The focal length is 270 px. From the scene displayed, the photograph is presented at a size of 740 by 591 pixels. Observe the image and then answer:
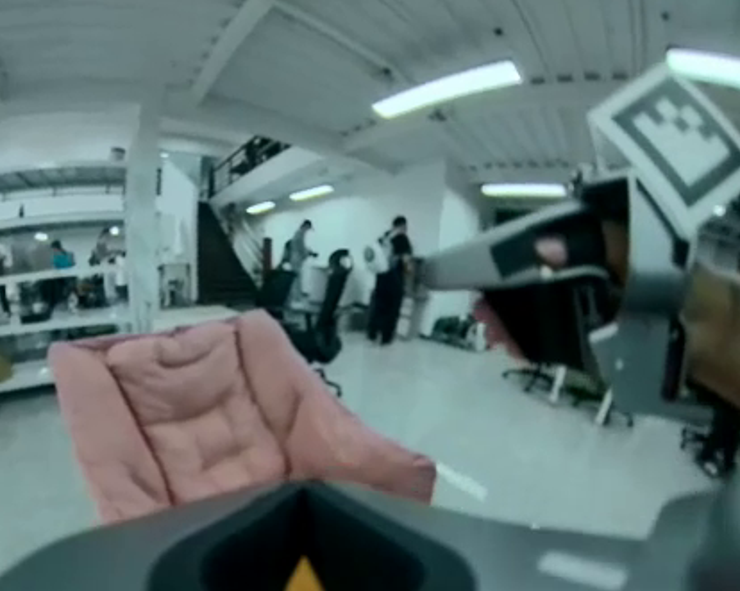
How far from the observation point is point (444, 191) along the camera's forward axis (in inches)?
161.81

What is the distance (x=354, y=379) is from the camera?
2.504 m

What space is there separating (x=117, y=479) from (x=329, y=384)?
1.857 m

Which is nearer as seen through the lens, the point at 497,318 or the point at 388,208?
the point at 497,318

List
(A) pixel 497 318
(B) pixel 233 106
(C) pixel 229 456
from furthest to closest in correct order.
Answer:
1. (B) pixel 233 106
2. (C) pixel 229 456
3. (A) pixel 497 318

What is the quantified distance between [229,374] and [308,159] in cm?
421.5

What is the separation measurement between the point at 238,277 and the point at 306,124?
3461 mm

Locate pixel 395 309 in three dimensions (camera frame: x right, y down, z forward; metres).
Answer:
(0.338, 0.180, 3.574)

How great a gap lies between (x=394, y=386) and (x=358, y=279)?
2.742 m

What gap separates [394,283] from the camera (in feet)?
11.632

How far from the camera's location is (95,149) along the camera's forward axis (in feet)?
10.445

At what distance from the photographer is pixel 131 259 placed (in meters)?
1.607

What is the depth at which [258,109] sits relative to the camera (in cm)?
269.9

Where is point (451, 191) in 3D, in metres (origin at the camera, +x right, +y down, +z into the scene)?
(1.286, -1.616, 4.298)

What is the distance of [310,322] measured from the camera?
7.378ft

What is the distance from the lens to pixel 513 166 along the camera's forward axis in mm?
4104

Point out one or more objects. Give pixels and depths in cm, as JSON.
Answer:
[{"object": "chair", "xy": [210, 420], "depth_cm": 54.9}]

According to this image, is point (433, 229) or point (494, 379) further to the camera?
point (433, 229)
